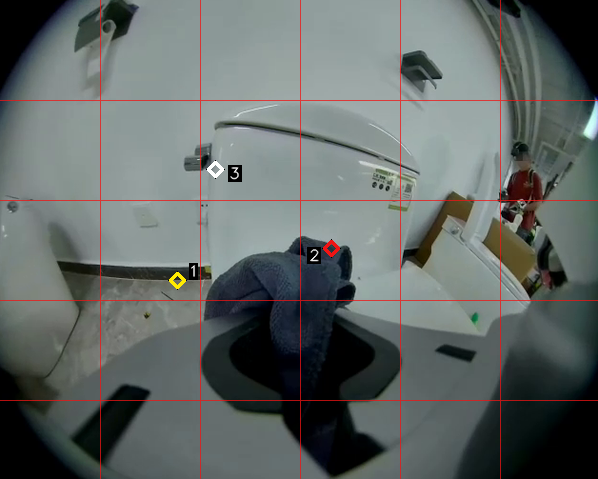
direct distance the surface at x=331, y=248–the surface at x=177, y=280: 0.724 metres
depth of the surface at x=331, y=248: 0.110 metres
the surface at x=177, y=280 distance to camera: 0.519 metres
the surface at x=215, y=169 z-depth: 0.138 metres
